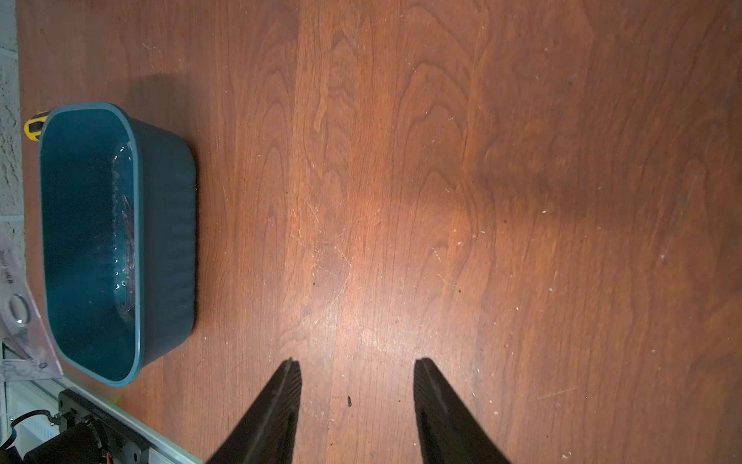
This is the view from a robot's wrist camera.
1. Which direction and how far sideways to align the fingertips with the box at (168, 241)? (Unit: cm)
18.1 cm to the left.
2. How far from the camera would you say the box at (168, 241) is? (Unit: cm)
24.2 cm or so.
